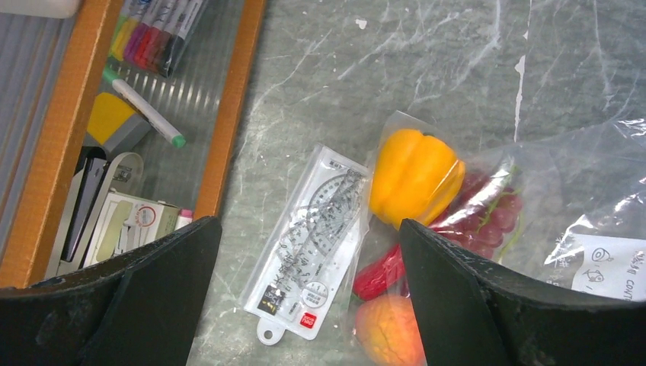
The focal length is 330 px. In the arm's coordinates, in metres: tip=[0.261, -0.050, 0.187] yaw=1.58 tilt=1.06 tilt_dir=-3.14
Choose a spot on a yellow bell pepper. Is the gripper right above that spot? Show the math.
Yellow bell pepper: at (418, 177)
Where the gripper would land: (314, 234)
Offset right in the image ≈ 0.083 m
Offset up in the image ≈ 0.044 m
Image right, in the arm's axes = (cos(yaw), sin(yaw)) = (cos(1.58), sin(1.58)) = (-0.009, 1.000)
Image up, in the arm's axes = (-sin(yaw), cos(yaw)) = (-1.000, -0.009)
Move = offset right × image right + offset up × image up = 0.083 × (-0.009, 1.000) + 0.044 × (-1.000, -0.009) = (-0.045, 0.083) m
Goal = tip + move = (0.261, -0.050) + (-0.045, 0.083) = (0.216, 0.033) m
Length of the move = √((-0.045)² + 0.083²) = 0.094 m
Lined up (within 0.02 m)? 0.094 ≥ 0.02, so no
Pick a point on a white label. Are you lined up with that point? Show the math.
White label: at (611, 274)
Where the gripper would land: (314, 234)
Offset right in the image ≈ 0.205 m
Offset up in the image ≈ -0.027 m
Image right, in the arm's axes = (cos(yaw), sin(yaw)) = (cos(1.58), sin(1.58)) = (-0.009, 1.000)
Image up, in the arm's axes = (-sin(yaw), cos(yaw)) = (-1.000, -0.009)
Move = offset right × image right + offset up × image up = 0.205 × (-0.009, 1.000) + (-0.027) × (-1.000, -0.009) = (0.025, 0.205) m
Goal = tip + move = (0.261, -0.050) + (0.025, 0.205) = (0.286, 0.155) m
Length of the move = √(0.025² + 0.205²) = 0.207 m
Lined up (within 0.02 m)? 0.207 ≥ 0.02, so no
